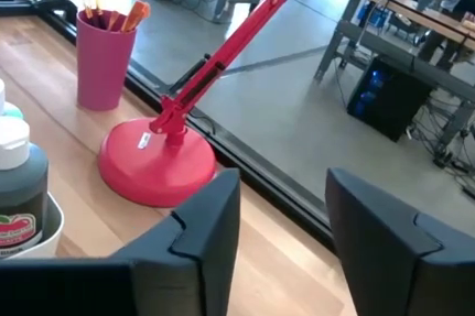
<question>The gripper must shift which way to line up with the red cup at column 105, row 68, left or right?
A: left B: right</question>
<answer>A: left</answer>
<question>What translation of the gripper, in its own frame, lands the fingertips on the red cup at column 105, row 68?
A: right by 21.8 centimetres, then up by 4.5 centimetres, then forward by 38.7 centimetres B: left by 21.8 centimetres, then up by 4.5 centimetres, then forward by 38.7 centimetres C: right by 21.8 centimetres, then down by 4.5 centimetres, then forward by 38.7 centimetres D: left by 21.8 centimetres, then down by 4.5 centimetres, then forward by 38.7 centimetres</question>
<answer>D: left by 21.8 centimetres, then down by 4.5 centimetres, then forward by 38.7 centimetres</answer>
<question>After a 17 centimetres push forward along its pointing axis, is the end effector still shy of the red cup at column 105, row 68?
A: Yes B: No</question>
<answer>A: Yes</answer>
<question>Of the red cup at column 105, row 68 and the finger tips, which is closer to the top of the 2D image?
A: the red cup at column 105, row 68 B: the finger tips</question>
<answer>A: the red cup at column 105, row 68</answer>
